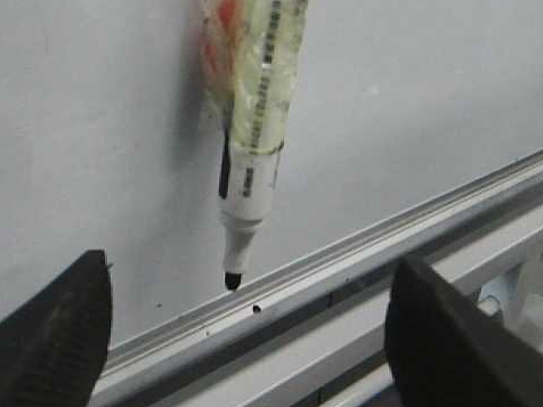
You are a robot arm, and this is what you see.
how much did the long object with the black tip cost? Can't tell from a photo.
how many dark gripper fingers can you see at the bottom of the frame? There are two dark gripper fingers.
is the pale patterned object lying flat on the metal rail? No, it's hanging tip-down in front of the pale panel.
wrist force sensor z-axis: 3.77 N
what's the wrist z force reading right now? The wrist z-axis force reads 3.77 N.
how far ahead along the gripper direction is the spot near (264, 76)
Roughly is fine. 3 centimeters
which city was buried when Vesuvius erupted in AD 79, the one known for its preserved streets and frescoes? That was Pompeii.
What two moves in the plane perpendicular to the gripper's axis would put the TCP in line with the spot near (264, 76)? Roughly is fine. Right by 0 centimeters, then up by 4 centimeters
